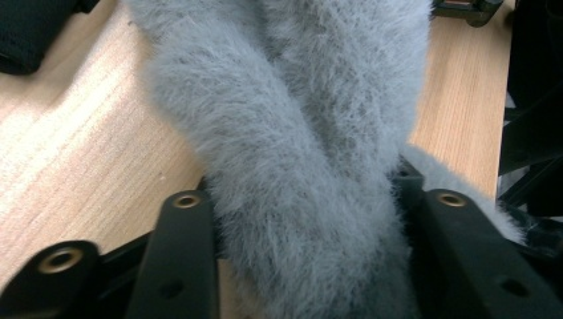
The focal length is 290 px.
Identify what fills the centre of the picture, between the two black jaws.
A grey, furry item, likely a plush toy
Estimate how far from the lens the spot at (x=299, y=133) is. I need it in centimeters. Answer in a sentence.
The depth is 7.6 centimeters.
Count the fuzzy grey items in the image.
One
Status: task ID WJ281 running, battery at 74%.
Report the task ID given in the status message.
The task ID is WJ281.
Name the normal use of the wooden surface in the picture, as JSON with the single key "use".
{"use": "holding items up as a tabletop or work surface"}
